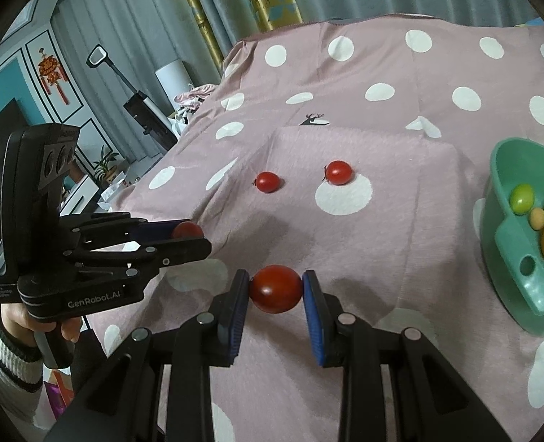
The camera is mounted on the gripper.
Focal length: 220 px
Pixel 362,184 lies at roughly 25 cm from the camera.
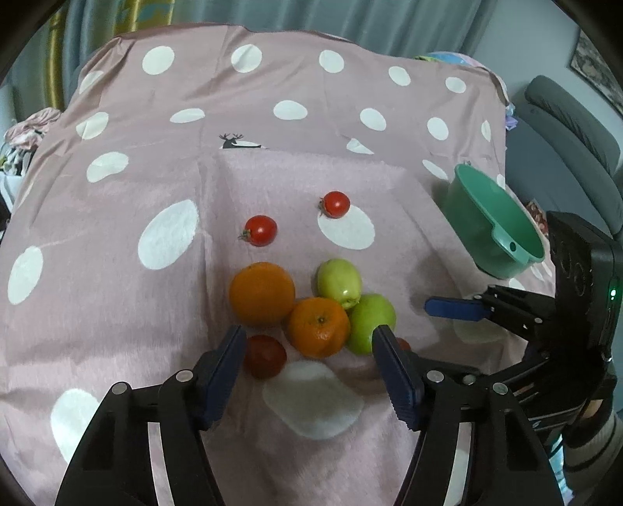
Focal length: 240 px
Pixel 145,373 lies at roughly 12 cm from the camera.
